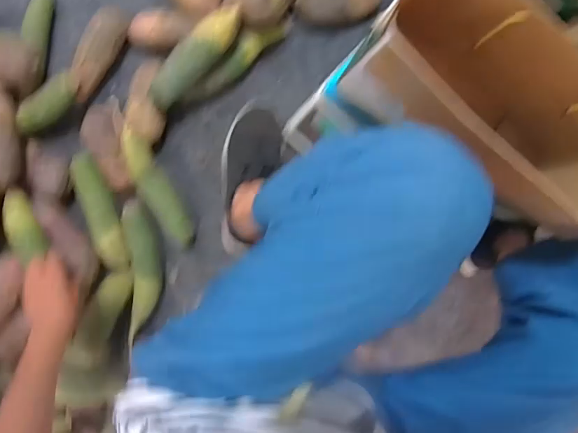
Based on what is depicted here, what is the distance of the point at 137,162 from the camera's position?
650 mm

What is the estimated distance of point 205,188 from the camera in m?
0.72

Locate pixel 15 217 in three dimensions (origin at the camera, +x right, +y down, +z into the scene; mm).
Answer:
(-460, 5, 614)

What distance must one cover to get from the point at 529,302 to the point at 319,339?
26.9cm

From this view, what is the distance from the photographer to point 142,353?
413mm

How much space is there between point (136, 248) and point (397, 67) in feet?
1.68

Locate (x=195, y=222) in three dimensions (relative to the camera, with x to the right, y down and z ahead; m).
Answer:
(-0.159, 0.010, 0.724)

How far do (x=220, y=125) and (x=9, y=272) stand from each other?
17.24 inches

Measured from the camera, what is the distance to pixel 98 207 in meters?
0.67

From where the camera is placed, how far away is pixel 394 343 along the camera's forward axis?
29.82 inches

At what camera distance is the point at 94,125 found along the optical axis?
64.2cm

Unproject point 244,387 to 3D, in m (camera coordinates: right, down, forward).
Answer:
(-0.042, 0.150, 0.358)

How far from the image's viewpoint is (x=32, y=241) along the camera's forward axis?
0.62 meters

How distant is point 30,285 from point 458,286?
70.8 centimetres

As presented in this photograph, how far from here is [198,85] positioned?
64.0 centimetres

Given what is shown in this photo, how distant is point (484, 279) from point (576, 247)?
27.4 centimetres

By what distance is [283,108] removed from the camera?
712 mm
